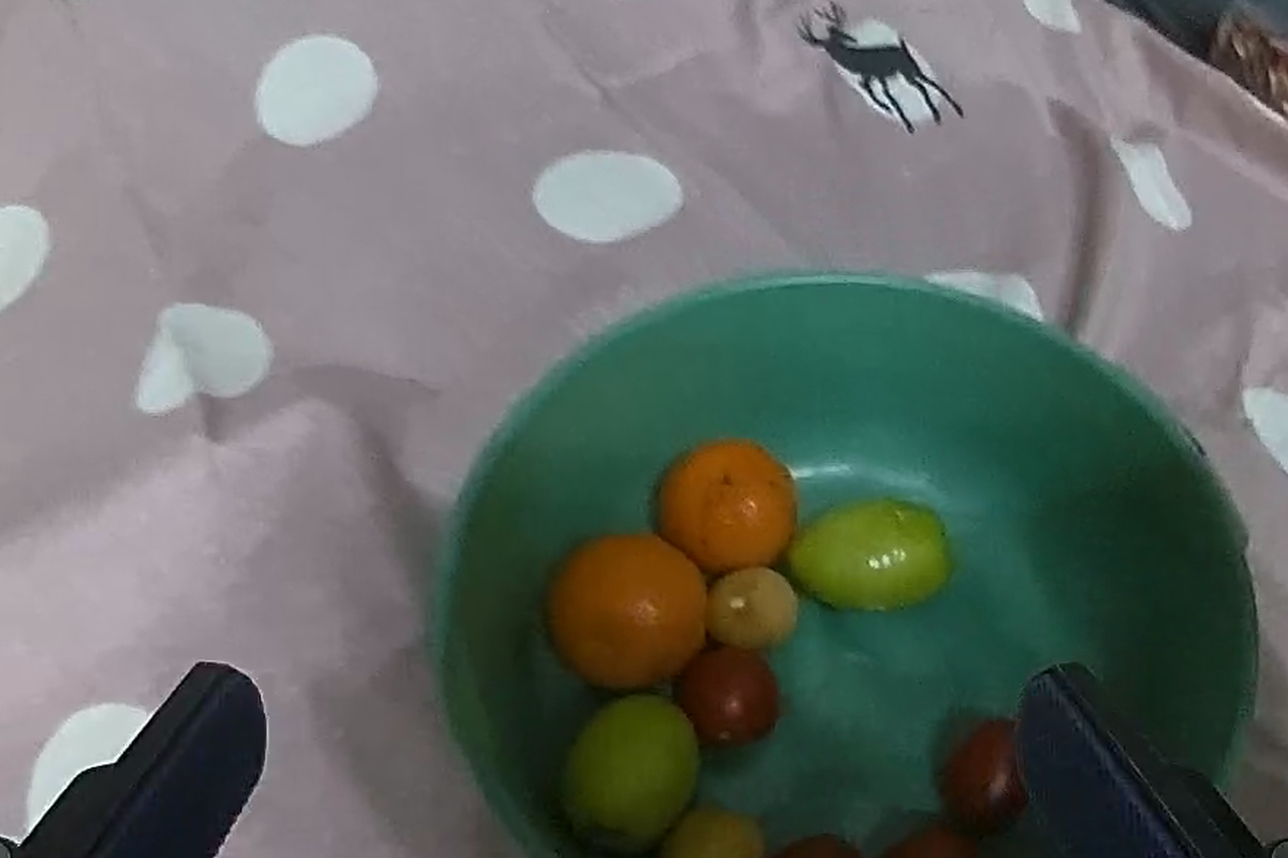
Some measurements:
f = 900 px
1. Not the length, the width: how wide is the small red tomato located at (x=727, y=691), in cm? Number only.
2.7
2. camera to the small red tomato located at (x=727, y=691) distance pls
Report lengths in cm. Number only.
24.0
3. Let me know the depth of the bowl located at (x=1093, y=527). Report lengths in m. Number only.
0.259
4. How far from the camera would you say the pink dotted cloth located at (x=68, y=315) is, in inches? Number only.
14.7
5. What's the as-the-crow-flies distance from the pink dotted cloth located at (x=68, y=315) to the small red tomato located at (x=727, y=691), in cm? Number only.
35.2
